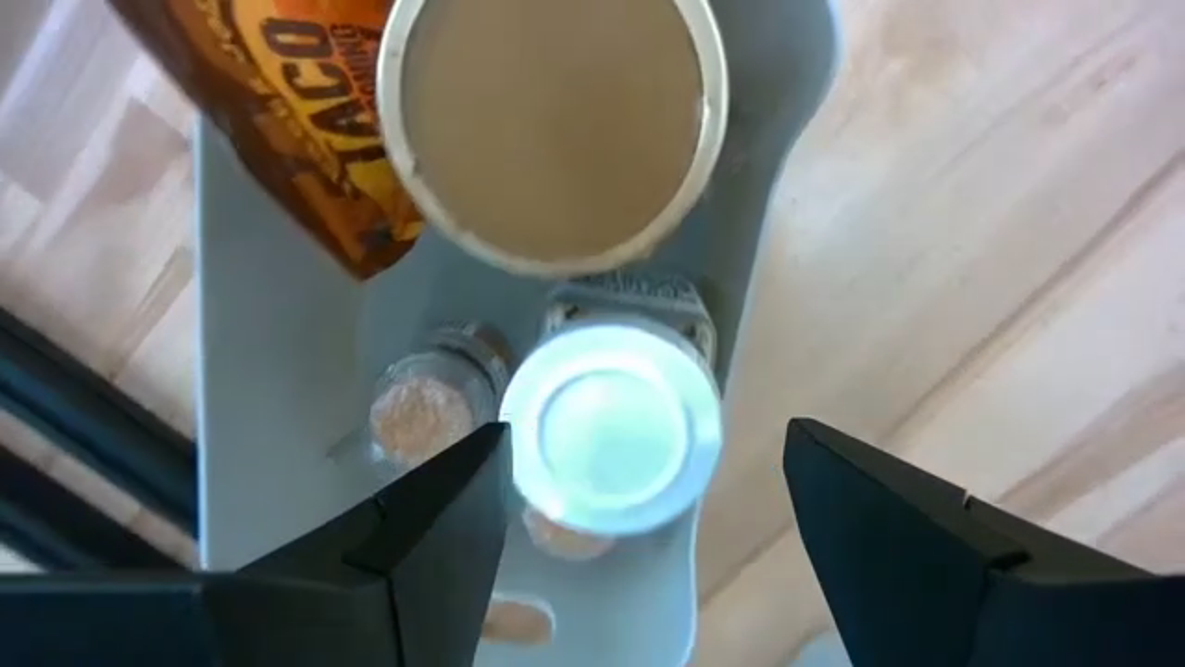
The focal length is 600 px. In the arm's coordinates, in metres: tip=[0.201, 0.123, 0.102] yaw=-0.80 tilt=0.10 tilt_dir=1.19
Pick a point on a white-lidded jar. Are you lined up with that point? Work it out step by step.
White-lidded jar: at (608, 430)
Spot straight below the gripper: (651, 423)
Error right in the picture ≈ -0.008 m
Error up in the picture ≈ -0.002 m
Picture right, in the arm's axes = (cos(yaw), sin(yaw)) = (cos(-0.80), sin(-0.80)) = (0.697, -0.717)
Picture up, in the arm's axes = (-sin(yaw), cos(yaw)) = (0.717, 0.697)
Move = error right · picture right + error up · picture up = -0.008 · (0.697, -0.717) + (-0.002) · (0.717, 0.697) = (-0.007, 0.004) m
Target = tip + move = (0.201, 0.123) + (-0.007, 0.004) = (0.194, 0.127) m
Distance to move = √((-0.007)² + 0.004²) = 0.008 m
Lined up (within 0.02 m)? 0.008 < 0.02, so yes
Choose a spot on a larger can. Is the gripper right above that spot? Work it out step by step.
Larger can: at (552, 121)
Spot straight below the gripper: (651, 423)
Error right in the picture ≈ -0.018 m
Error up in the picture ≈ 0.056 m
Picture right, in the arm's axes = (cos(yaw), sin(yaw)) = (cos(-0.80), sin(-0.80)) = (0.697, -0.717)
Picture up, in the arm's axes = (-sin(yaw), cos(yaw)) = (0.717, 0.697)
Move = error right · picture right + error up · picture up = -0.018 · (0.697, -0.717) + 0.056 · (0.717, 0.697) = (0.028, 0.052) m
Target = tip + move = (0.201, 0.123) + (0.028, 0.052) = (0.229, 0.175) m
Distance to move = √(0.028² + 0.052²) = 0.059 m
Lined up (within 0.02 m)? 0.059 ≥ 0.02, so no
